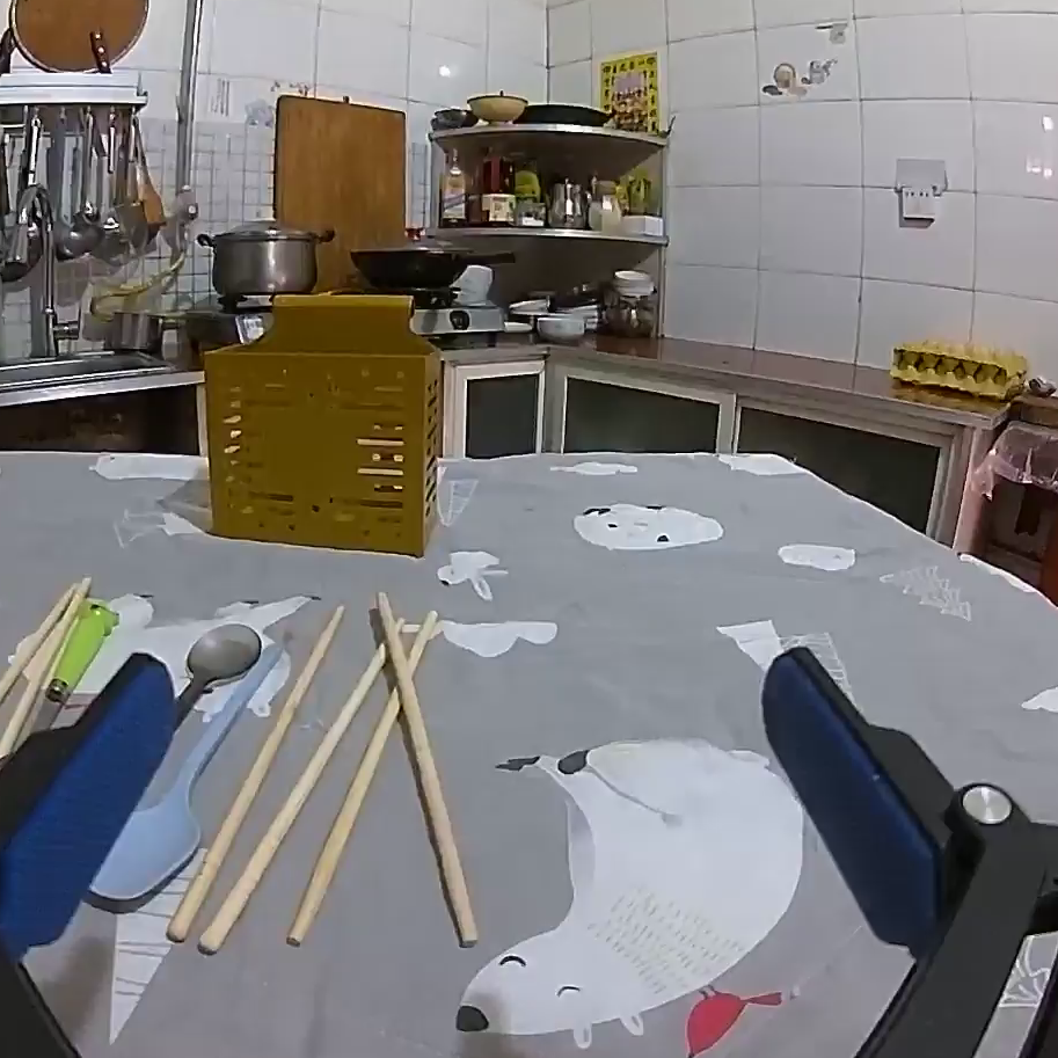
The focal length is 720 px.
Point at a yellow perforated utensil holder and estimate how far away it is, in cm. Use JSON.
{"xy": [323, 418], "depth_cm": 45.6}
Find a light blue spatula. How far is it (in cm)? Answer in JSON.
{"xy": [162, 837], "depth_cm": 20.0}
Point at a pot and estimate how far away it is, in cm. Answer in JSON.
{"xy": [253, 256], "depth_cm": 148.7}
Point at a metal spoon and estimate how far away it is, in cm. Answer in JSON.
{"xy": [220, 654], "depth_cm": 31.5}
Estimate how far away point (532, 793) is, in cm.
24.0
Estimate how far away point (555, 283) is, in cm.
239.6
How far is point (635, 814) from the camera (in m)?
0.227
